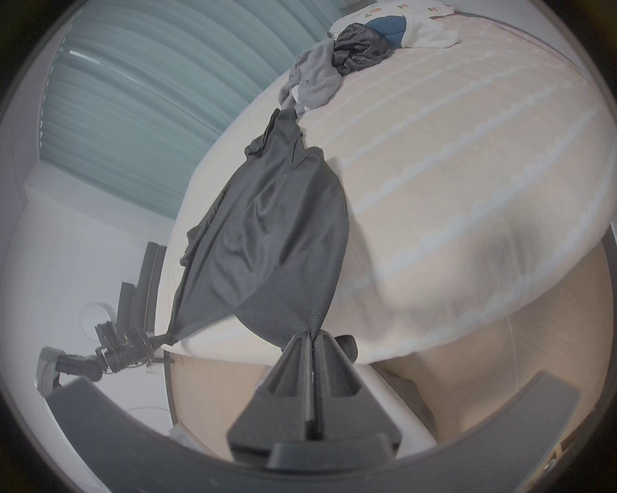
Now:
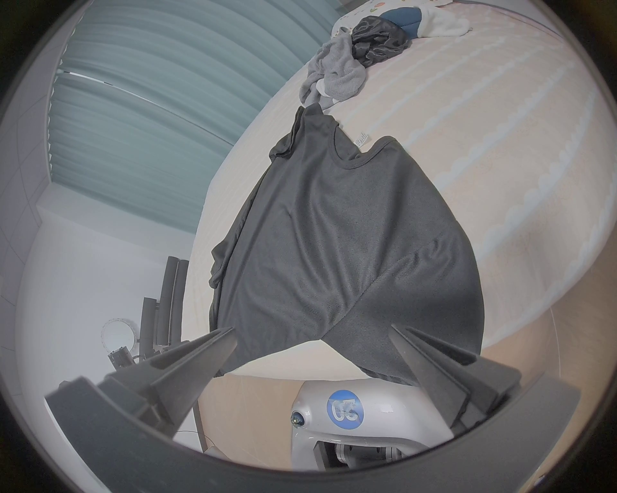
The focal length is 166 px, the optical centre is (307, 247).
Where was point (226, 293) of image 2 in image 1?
[193, 273]
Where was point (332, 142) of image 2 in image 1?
[292, 151]
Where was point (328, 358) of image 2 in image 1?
[257, 332]
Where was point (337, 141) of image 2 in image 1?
[295, 151]
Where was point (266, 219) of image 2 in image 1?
[231, 211]
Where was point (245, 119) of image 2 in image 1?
[237, 110]
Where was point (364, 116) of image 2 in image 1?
[323, 125]
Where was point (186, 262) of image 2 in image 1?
[164, 248]
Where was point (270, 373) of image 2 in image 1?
[218, 346]
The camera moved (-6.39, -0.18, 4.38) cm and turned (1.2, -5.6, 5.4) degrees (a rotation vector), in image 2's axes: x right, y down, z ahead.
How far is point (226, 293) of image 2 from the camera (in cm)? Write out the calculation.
Same point in image 1: (193, 273)
Lens distortion: too large to triangulate
Estimated depth ≈ 38.6 cm
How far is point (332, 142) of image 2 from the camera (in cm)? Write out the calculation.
Same point in image 1: (292, 151)
Lens distortion: too large to triangulate
Estimated depth ≈ 26.4 cm
